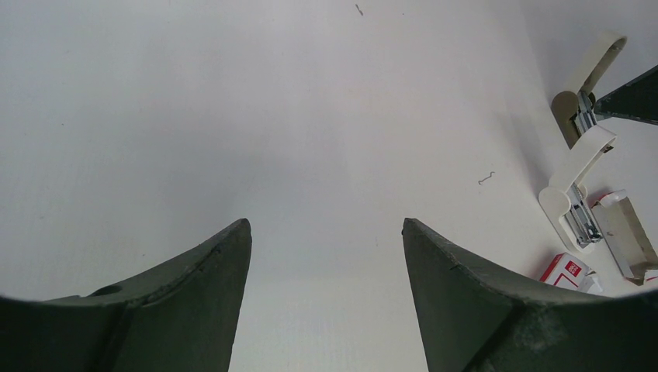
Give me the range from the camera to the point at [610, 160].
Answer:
Around 33.7cm.
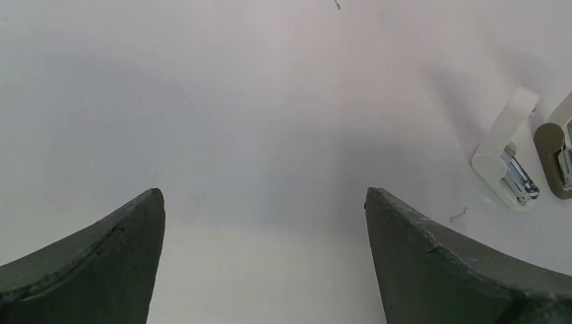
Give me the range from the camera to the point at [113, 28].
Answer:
Around 25.2cm.
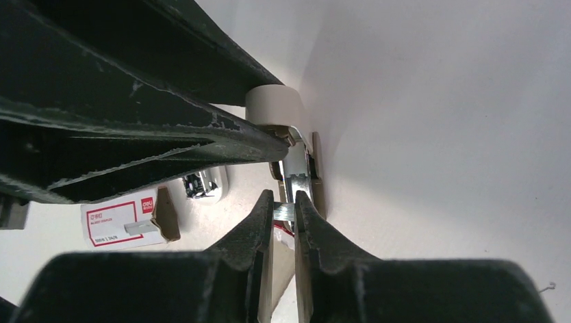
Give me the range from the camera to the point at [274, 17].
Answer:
Around 17.1cm.
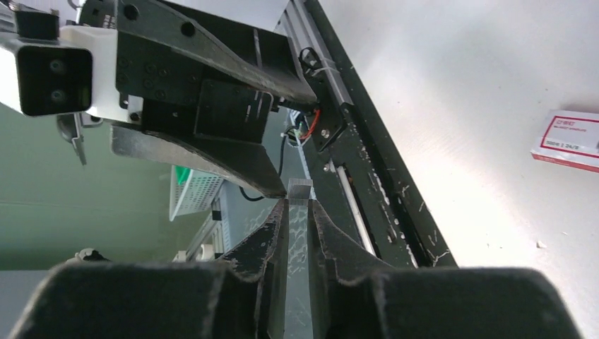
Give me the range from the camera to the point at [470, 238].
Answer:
Around 28.0cm.
